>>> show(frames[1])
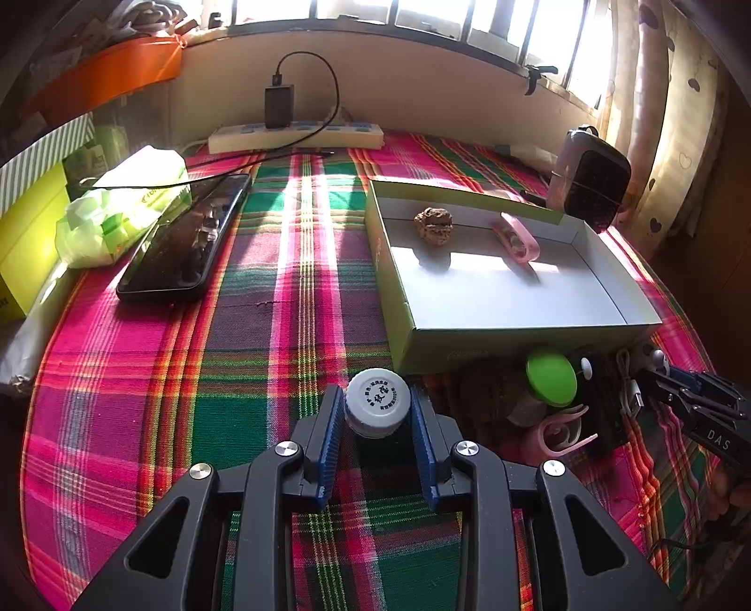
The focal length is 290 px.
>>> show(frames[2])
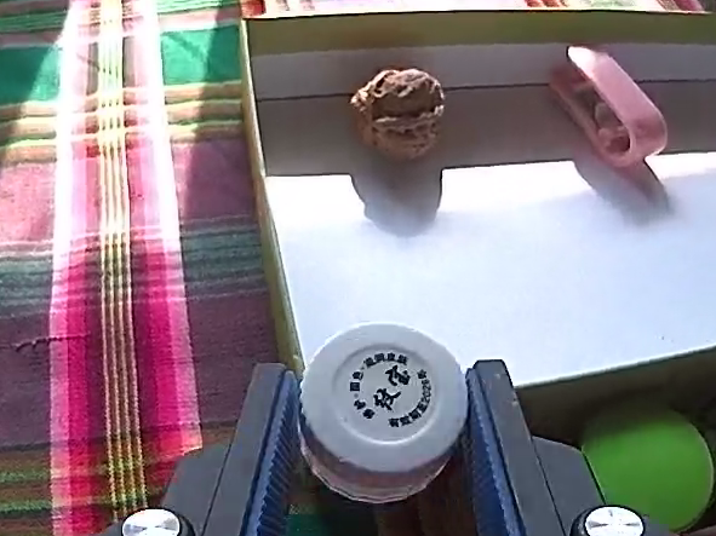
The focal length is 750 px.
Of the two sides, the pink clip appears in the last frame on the right.
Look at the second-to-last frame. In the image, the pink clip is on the right.
